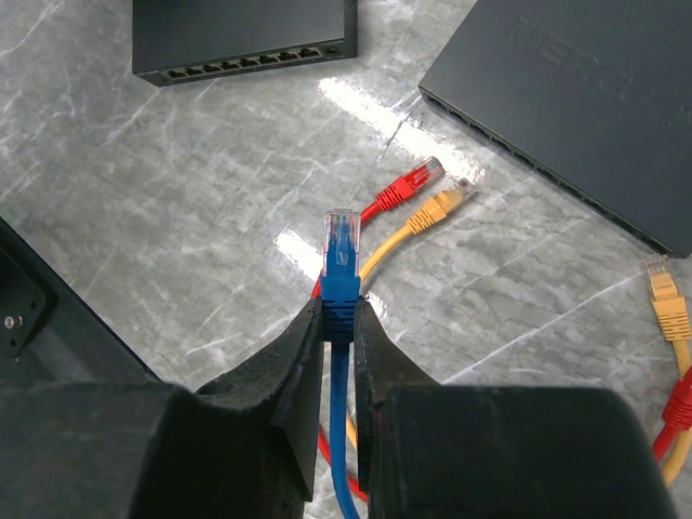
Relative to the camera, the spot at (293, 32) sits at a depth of 258 millimeters.
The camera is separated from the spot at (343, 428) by 158 millimeters.
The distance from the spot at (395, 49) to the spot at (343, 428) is 222 millimeters.
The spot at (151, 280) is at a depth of 322 millimeters.
